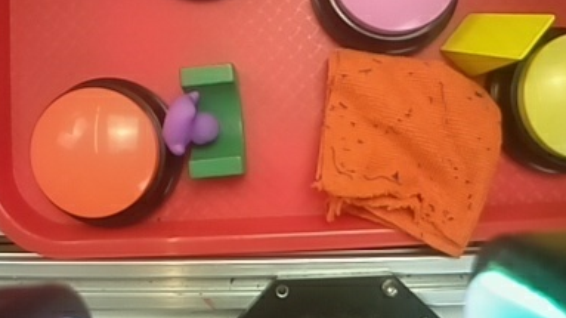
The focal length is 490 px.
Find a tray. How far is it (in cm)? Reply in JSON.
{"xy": [70, 11], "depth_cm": 29.0}
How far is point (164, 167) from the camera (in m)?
0.268
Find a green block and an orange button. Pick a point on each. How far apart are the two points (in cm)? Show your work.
Green block: pixel (220, 159), depth ≈ 26.1 cm
Orange button: pixel (96, 141), depth ≈ 25.5 cm
Offset in the image plane ≈ 6.6 cm
Depth offset = 26.1 − 25.5 = 0.6 cm
Distance = √(offset in the image plane² + depth offset²) = √(6.6² + 0.6²) = 6.6 cm
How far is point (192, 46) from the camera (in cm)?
29.0
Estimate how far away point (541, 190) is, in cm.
29.3
